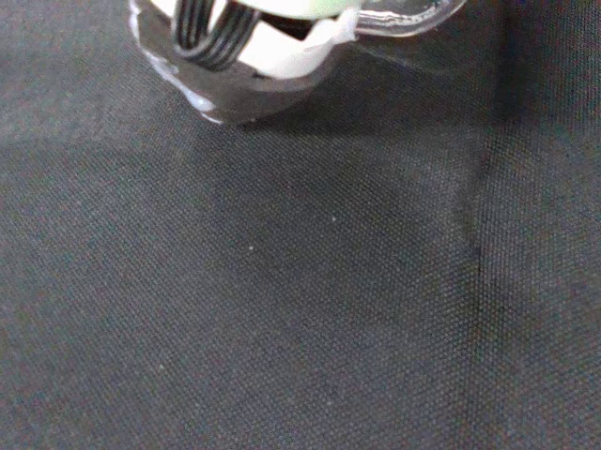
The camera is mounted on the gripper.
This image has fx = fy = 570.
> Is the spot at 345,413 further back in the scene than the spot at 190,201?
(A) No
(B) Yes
(A)
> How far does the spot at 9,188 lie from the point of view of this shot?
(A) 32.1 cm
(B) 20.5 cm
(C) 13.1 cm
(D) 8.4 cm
(C)
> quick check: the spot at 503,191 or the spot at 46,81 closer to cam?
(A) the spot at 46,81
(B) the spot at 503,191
(B)
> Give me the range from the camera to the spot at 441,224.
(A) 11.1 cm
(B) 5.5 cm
(A)
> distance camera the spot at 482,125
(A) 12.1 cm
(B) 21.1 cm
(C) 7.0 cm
(A)
